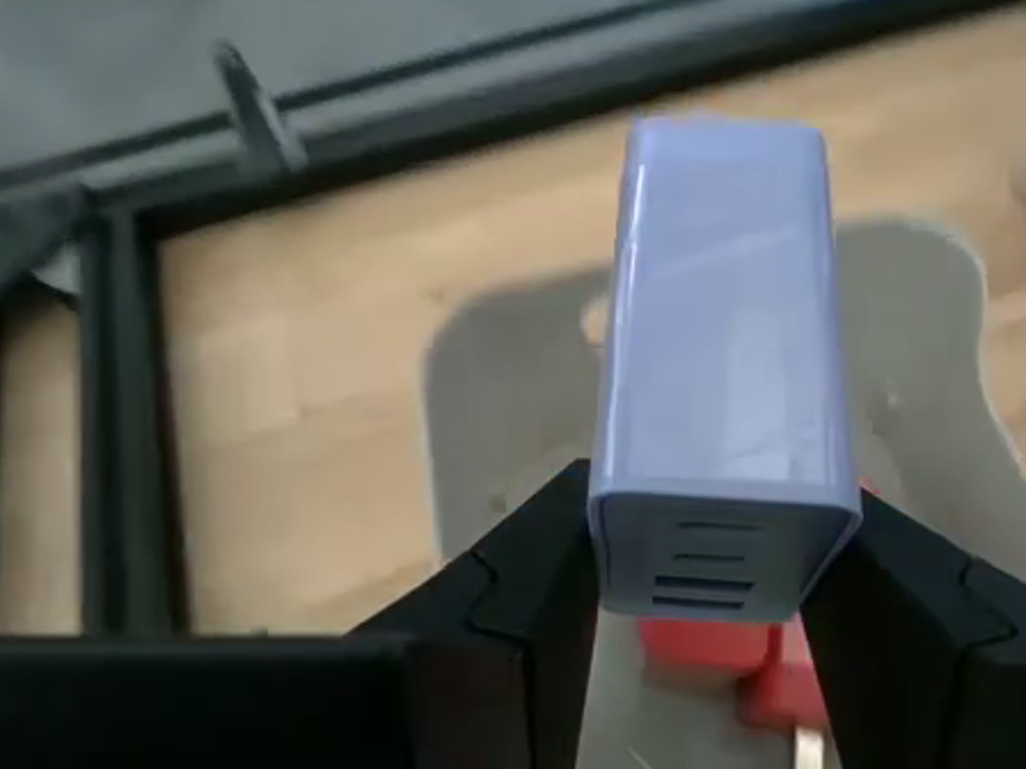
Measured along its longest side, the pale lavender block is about 67 millimeters.
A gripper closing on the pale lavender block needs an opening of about 25 millimeters.
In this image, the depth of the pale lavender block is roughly 82 millimeters.
